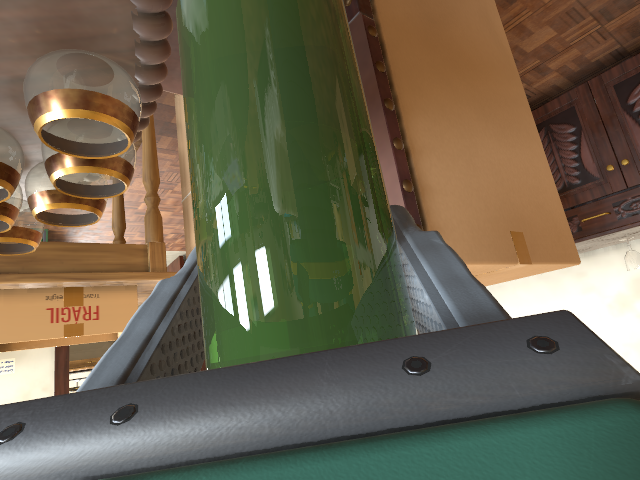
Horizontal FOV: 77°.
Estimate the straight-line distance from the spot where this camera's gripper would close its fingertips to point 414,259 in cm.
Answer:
7.0

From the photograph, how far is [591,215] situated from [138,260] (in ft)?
5.991

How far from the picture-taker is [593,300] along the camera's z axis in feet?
6.985

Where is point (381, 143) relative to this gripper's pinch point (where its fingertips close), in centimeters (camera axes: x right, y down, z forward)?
(9.9, -14.7, 41.7)

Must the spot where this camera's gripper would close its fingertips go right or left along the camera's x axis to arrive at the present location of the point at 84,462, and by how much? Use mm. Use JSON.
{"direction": "left", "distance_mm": 28}

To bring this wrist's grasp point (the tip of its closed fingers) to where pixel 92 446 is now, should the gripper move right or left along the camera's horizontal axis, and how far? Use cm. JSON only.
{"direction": "left", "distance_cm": 2.9}

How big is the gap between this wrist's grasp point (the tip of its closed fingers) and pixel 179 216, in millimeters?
2893

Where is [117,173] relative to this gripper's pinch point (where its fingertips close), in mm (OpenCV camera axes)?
(-217, -77, 260)

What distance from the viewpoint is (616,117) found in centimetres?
169.4

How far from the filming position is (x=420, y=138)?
0.671 m

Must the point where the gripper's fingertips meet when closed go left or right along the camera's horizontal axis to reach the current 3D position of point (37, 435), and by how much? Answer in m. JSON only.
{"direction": "left", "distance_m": 0.040}

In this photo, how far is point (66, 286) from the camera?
1135 millimetres

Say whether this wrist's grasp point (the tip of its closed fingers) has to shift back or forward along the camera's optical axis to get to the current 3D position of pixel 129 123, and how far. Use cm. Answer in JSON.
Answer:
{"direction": "forward", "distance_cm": 18.4}

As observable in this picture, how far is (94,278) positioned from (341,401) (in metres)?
1.243

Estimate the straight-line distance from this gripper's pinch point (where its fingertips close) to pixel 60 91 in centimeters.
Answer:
28.2

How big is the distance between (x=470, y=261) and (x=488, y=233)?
0.095 metres

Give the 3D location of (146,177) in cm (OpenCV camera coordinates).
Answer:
(-57.9, -20.9, 134.5)

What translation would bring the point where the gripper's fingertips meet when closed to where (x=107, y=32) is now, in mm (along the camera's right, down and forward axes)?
(-177, -183, 163)

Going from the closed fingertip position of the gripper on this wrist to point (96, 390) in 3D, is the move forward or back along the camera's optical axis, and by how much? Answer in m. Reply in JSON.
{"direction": "back", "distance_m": 0.109}

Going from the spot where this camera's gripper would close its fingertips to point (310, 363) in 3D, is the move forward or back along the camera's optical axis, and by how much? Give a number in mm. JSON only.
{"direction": "back", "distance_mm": 113}
